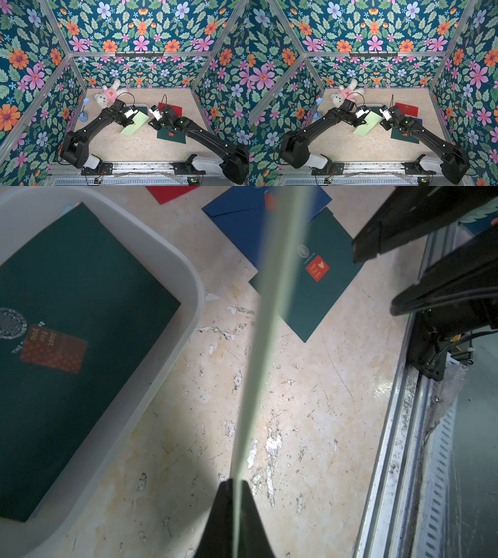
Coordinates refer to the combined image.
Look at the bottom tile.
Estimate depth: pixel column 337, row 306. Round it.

Depth: 13 in.

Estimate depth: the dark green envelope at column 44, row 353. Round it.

Depth: 6 in.

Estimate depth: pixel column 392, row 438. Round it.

Depth: 12 in.

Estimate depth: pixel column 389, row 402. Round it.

Depth: 13 in.

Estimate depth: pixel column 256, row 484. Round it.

Depth: 9 in.

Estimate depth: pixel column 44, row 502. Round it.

Depth: 6 in.

